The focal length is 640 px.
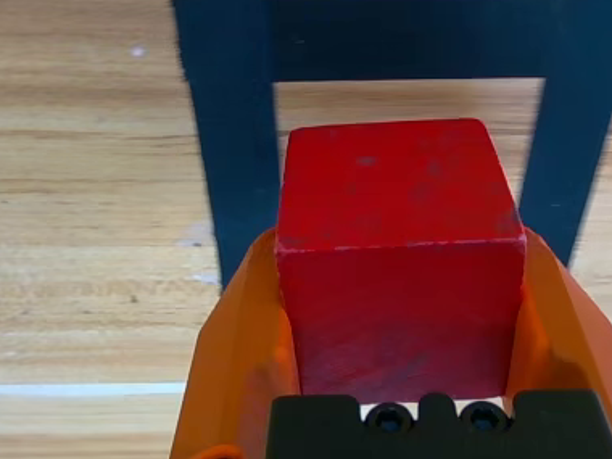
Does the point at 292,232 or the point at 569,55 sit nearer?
the point at 292,232

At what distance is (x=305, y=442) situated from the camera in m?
0.08

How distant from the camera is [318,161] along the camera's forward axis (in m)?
0.12

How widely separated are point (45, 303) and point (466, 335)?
0.430ft

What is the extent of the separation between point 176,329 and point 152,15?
0.10 m

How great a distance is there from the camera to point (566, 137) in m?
0.15

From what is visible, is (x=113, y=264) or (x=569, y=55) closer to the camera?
(x=569, y=55)

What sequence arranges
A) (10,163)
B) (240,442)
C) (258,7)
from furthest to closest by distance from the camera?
(10,163) → (258,7) → (240,442)

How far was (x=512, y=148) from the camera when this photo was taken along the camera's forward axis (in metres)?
0.15

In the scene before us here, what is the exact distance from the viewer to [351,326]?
118 millimetres

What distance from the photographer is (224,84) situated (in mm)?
147

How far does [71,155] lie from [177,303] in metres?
0.06

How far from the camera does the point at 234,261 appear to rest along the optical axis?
0.596 ft

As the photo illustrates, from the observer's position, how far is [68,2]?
13.6 cm

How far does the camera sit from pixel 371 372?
4.94 inches

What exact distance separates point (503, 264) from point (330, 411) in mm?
44

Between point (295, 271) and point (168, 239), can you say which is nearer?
point (295, 271)

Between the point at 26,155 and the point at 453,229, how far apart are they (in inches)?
4.32

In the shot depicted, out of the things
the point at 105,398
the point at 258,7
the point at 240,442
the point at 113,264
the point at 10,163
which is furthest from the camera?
the point at 105,398

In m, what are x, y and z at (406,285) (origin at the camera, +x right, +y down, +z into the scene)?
(0.018, 0.010, 0.111)

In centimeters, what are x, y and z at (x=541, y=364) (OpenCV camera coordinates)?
(3.9, 2.2, 10.3)

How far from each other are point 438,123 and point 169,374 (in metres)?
0.13

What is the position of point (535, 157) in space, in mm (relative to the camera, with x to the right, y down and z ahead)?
(58, -18, 156)
